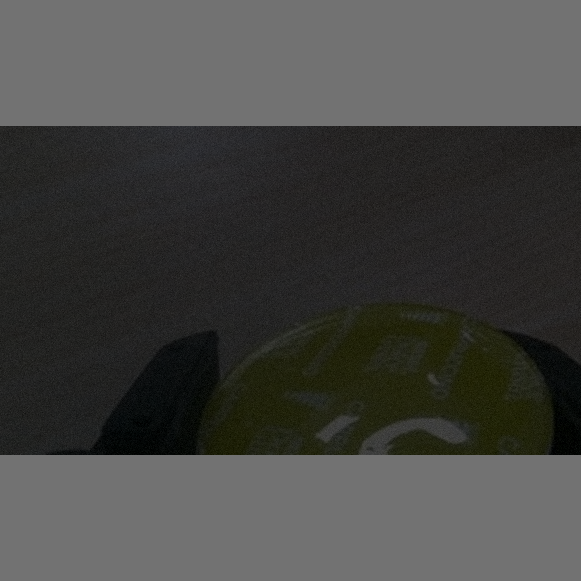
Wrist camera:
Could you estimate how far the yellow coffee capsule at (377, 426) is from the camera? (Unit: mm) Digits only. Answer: 73
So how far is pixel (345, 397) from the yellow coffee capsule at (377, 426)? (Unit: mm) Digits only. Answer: 7
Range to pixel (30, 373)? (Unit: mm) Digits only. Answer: 138
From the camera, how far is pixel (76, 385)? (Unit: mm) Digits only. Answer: 137
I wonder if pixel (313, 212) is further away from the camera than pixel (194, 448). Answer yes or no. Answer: Yes
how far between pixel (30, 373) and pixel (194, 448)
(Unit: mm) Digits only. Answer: 80
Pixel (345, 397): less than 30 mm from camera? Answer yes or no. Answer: No
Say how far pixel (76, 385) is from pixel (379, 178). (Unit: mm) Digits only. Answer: 125
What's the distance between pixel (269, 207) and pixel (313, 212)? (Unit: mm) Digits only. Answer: 15
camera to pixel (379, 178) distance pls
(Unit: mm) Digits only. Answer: 197
